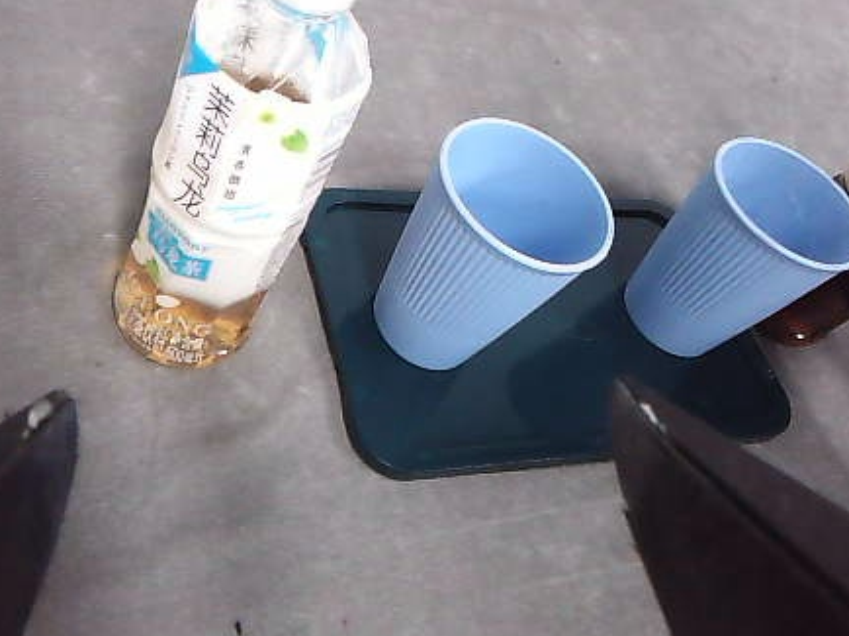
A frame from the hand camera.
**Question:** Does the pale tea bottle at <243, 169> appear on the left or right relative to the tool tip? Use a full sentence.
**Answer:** The pale tea bottle at <243, 169> is positioned to the gripper's left.

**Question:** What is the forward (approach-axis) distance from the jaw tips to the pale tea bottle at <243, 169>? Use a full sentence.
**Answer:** Along the tool axis, the pale tea bottle at <243, 169> sits beyond the tool tip by 174 millimetres.

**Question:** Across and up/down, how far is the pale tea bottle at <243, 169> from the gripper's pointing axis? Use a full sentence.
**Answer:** To line the gripper up with the pale tea bottle at <243, 169> in its own frame, it should move 35 millimetres to the left and 23 millimetres down.

